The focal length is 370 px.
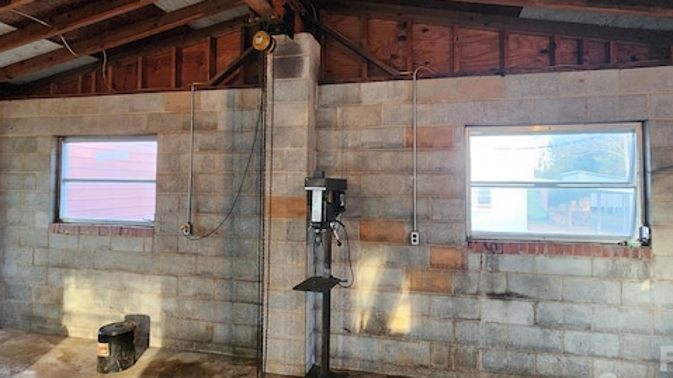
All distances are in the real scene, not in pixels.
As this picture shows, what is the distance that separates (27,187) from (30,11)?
6.07 ft

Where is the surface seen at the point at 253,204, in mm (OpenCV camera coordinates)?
(-721, 131, 3345)

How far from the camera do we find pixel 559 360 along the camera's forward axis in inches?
107

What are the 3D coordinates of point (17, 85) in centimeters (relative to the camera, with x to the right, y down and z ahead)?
(-336, -111, 410)

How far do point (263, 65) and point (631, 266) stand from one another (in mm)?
3106

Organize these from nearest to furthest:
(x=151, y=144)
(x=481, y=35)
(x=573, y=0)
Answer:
(x=573, y=0) → (x=481, y=35) → (x=151, y=144)

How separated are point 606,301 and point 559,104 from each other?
1.47 metres

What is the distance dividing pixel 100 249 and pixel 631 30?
16.2ft

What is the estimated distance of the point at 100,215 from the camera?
3.87 m

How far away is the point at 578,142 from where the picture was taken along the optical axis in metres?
2.73

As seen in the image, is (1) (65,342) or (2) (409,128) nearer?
(2) (409,128)

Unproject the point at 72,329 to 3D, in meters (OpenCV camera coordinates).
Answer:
(-2.57, 1.36, 3.84)

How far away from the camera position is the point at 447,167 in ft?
9.55

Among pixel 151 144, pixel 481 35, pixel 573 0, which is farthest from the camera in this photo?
pixel 151 144

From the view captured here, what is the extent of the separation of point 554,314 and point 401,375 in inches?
49.8

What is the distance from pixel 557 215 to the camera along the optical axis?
9.10 feet

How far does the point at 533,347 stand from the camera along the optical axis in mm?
2760

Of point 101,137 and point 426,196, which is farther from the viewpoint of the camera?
point 101,137

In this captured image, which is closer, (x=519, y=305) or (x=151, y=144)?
(x=519, y=305)

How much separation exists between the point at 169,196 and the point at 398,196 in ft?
6.96

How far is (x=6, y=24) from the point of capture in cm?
311

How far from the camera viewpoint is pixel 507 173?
2.87m

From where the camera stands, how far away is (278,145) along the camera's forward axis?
120 inches
